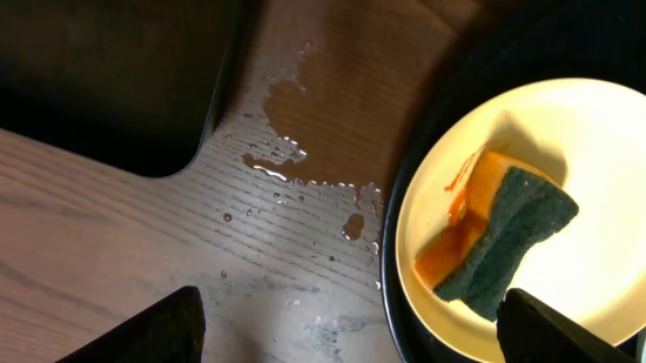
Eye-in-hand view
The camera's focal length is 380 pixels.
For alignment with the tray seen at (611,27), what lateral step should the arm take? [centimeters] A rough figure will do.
Right: 14 centimeters
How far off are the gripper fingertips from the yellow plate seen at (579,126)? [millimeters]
195 millimeters
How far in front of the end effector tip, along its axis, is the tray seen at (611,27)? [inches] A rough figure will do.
6 inches
